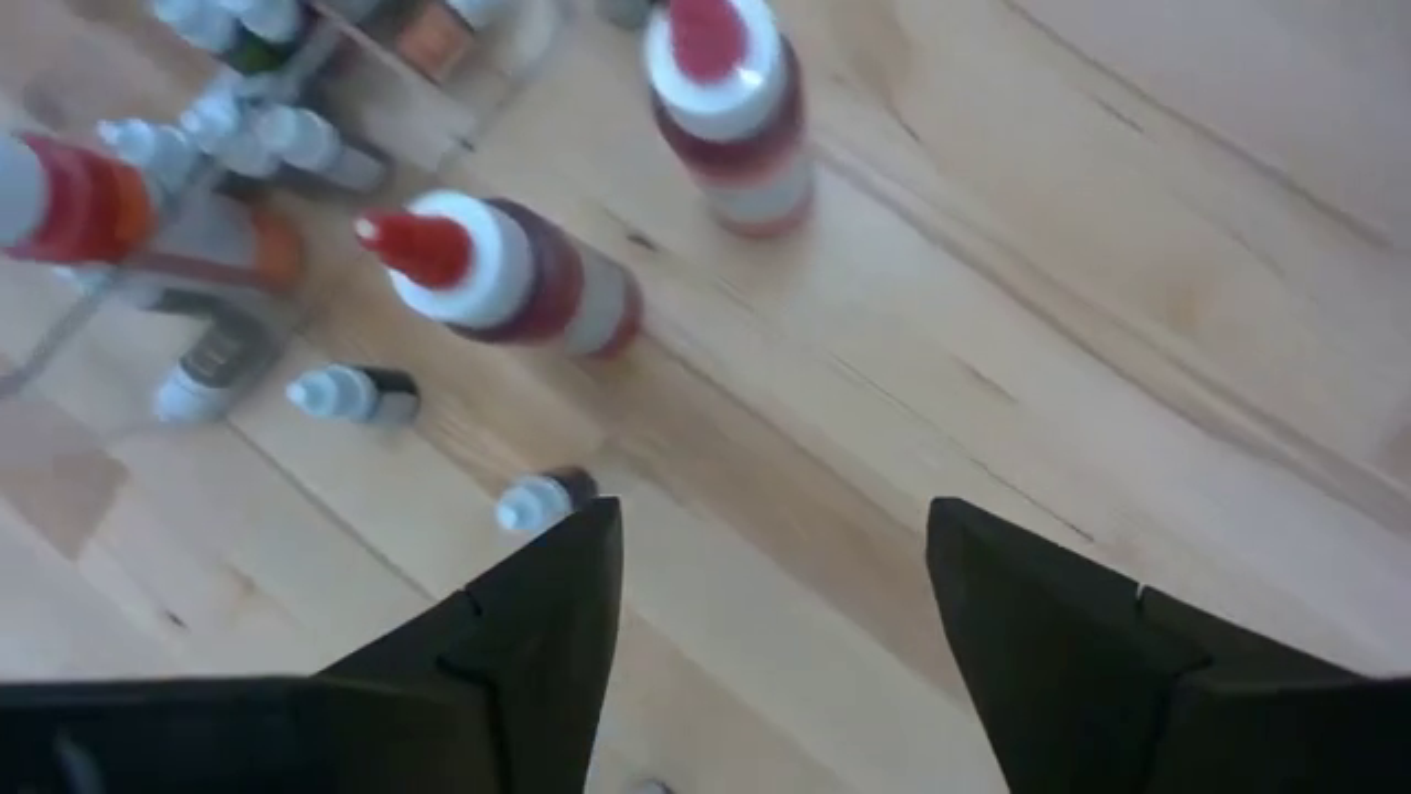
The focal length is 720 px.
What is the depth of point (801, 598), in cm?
23.8
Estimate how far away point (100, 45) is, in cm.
27.9
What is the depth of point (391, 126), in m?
0.259
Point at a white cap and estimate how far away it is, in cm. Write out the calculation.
Location: (23, 168)
Edge pixels: (24, 144), (24, 241)
Apparent size = 241 - 144 = 97 px
Real size: about 2.4 cm
Depth = focal length * real size / apparent size = 720 * 2.4 / 97 = 17.8 cm
